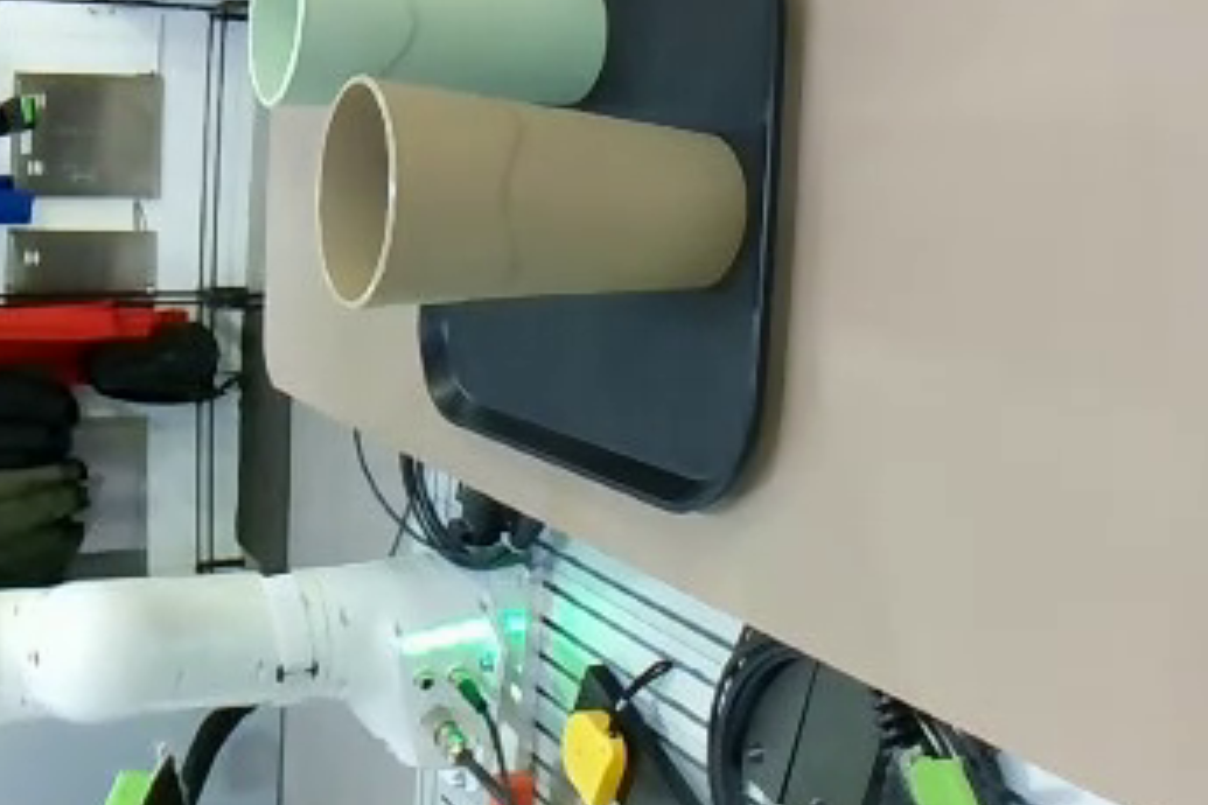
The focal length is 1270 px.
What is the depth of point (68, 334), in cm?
392.9
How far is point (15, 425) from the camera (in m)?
3.859
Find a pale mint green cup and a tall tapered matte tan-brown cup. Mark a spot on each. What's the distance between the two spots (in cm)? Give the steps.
Pale mint green cup: at (344, 1), depth ≈ 51.9 cm
Tall tapered matte tan-brown cup: at (453, 197), depth ≈ 43.4 cm
Gap across the image ≈ 11.5 cm
Depth gap = 51.9 - 43.4 = 8.5 cm
Distance = √(gap across the image² + depth gap²) = √(11.5² + 8.5²) = 14.3 cm
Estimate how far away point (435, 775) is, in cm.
105.1
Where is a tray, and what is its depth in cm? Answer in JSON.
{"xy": [632, 390], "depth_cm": 58.8}
